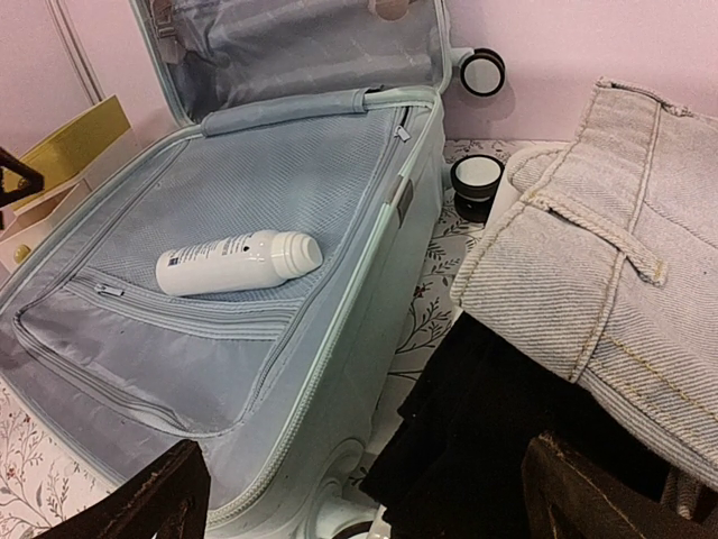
The width of the bottle located at <235, 259> is 4 centimetres.
Of the caster wheel located at <482, 73> and the small black jar located at <476, 183>, the one nearer the lens is the small black jar.
Measured from the camera, the black cloth located at <505, 449> is 9 centimetres away.
